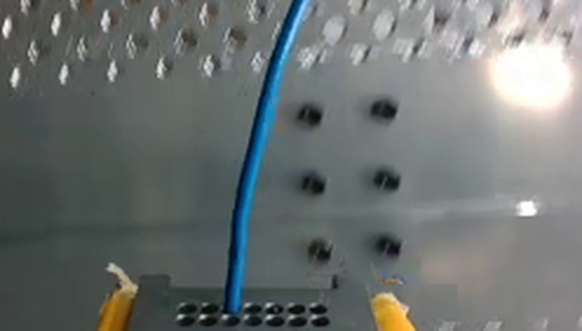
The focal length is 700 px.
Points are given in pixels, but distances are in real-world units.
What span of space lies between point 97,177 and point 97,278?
45mm

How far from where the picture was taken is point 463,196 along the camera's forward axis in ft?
0.996

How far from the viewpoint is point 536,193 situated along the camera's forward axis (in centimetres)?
30.5

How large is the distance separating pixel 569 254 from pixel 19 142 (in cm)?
23.8

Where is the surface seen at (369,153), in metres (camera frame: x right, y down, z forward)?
(0.033, -0.005, 0.298)

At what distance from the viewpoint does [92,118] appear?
29.0 centimetres

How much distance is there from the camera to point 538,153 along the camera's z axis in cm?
30.2

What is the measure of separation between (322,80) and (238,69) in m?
0.035

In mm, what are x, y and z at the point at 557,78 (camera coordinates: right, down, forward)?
(107, -35, 297)

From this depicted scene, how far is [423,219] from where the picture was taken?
304 millimetres

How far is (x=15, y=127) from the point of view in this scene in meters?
0.289

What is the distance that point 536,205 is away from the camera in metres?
0.306

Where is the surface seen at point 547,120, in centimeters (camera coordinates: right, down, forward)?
(10.5, -1.8, 30.0)

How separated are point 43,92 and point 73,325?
10.2 cm

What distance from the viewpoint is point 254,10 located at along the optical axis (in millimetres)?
286

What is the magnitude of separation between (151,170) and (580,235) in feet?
0.605

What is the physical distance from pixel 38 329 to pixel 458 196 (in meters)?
0.192

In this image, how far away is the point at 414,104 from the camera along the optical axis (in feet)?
0.971
